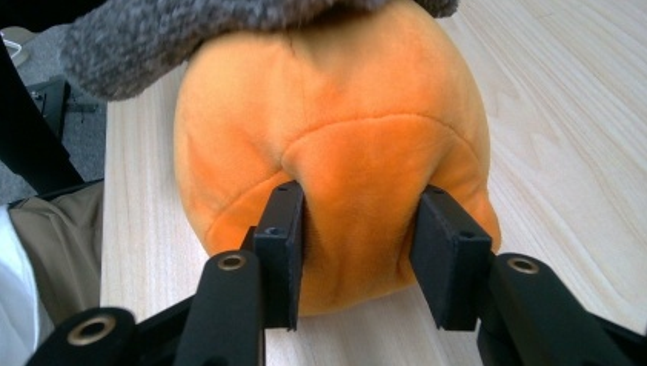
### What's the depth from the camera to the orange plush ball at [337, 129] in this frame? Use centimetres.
roughly 8.0 centimetres

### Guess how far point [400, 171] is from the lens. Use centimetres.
roughly 8.4 centimetres

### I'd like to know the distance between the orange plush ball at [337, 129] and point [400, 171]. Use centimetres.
roughly 1.9 centimetres

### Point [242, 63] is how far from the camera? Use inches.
roughly 3.5 inches

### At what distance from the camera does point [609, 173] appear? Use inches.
roughly 7.2 inches

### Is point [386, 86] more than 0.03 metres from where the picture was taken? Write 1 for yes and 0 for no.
1

